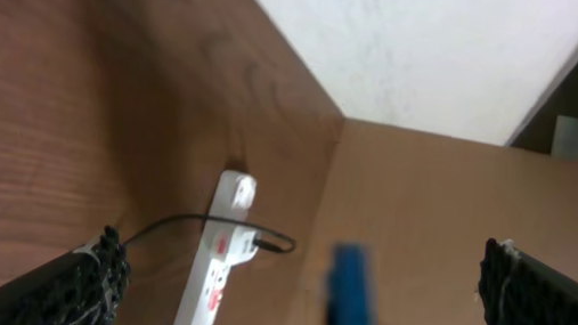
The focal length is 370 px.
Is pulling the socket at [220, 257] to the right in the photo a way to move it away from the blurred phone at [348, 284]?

No

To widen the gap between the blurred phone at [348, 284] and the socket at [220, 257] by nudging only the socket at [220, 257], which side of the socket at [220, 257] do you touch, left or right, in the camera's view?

Right

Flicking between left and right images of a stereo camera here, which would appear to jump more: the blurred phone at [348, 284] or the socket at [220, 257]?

The blurred phone

